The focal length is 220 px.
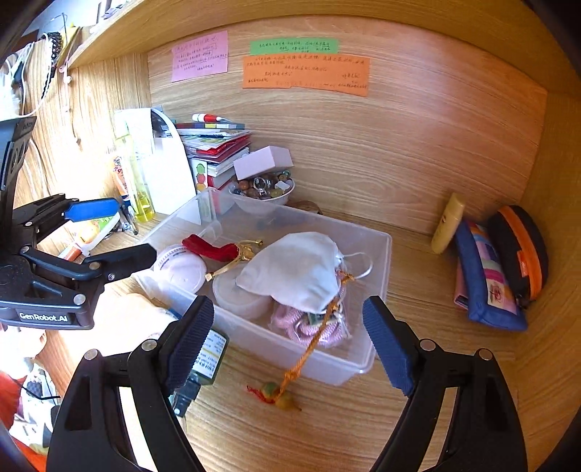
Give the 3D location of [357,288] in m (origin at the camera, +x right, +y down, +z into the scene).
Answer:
(0.089, 0.060, 0.270)

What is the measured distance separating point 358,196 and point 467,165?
202 millimetres

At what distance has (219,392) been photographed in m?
0.171

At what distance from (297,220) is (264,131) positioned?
0.638 ft

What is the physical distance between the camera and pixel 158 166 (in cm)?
32.6

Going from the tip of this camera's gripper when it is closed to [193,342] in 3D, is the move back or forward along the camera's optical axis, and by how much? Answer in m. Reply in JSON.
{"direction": "back", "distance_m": 0.048}

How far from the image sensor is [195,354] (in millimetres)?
82

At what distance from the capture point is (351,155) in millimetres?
334

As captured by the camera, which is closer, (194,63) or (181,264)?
(181,264)

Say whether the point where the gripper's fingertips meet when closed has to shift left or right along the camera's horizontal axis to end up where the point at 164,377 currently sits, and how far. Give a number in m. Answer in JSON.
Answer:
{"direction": "left", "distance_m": 0.041}

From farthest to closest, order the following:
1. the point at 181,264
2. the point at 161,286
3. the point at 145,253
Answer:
the point at 181,264
the point at 161,286
the point at 145,253

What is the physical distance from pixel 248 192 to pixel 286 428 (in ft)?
1.015

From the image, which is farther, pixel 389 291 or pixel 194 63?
pixel 194 63

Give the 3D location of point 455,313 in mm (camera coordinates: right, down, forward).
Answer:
(229, 98, 230)

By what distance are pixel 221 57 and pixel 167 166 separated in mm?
220

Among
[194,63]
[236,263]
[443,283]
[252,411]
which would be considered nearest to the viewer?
[252,411]

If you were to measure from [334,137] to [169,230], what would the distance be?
10.95 inches

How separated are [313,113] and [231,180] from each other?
0.175 metres

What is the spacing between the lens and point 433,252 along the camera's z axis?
320mm

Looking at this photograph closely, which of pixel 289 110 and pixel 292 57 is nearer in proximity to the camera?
pixel 292 57

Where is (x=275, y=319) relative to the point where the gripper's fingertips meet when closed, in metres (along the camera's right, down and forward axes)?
(-0.013, 0.042, 0.087)

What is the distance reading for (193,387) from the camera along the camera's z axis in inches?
5.93

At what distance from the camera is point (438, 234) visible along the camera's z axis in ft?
1.007

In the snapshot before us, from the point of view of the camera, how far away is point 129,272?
0.374ft

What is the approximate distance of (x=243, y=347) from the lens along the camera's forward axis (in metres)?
0.208

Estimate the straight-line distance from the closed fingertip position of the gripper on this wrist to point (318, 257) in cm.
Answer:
7.6

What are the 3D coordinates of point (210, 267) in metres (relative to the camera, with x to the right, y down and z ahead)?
(-0.091, 0.031, 0.254)
